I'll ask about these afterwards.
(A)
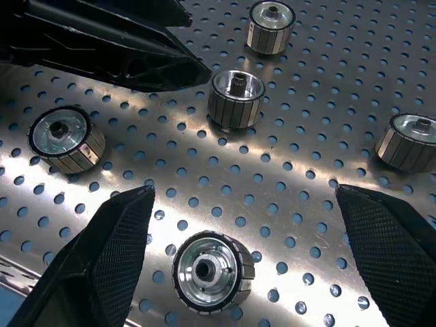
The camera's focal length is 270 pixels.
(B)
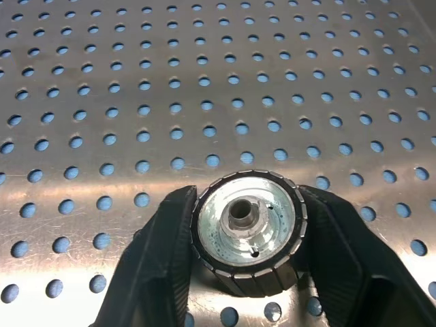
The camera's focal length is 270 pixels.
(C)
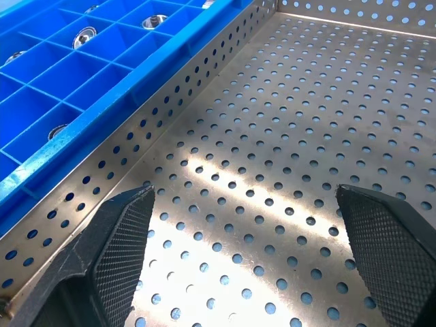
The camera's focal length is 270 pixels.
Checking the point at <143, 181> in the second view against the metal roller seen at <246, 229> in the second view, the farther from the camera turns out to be the point at <143, 181> in the second view.
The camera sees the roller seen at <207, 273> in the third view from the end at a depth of 13.0 centimetres.
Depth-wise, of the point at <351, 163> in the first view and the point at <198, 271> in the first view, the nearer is the point at <198, 271> in the first view.
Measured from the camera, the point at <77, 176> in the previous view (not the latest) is 12.3 centimetres away.
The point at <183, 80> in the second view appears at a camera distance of 15.4 centimetres.
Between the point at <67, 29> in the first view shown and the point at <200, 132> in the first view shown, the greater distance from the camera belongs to the point at <200, 132> in the first view shown.
